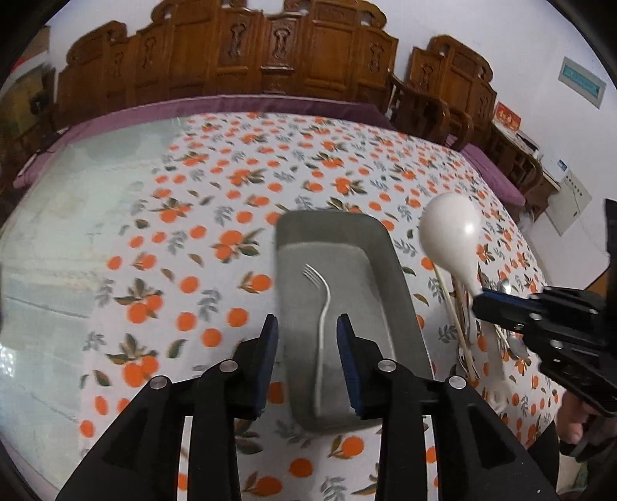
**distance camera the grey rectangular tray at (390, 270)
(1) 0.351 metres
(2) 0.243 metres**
(2)

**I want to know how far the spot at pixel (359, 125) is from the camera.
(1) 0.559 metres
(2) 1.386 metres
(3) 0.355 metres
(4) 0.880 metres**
(1)

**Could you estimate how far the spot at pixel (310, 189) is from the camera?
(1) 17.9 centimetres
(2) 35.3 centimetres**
(2)

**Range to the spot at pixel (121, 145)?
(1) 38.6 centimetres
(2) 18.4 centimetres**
(1)

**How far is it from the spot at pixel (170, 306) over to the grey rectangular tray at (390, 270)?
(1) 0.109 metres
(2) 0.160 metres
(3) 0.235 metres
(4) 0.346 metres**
(3)

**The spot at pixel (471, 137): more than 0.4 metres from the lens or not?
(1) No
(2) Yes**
(2)

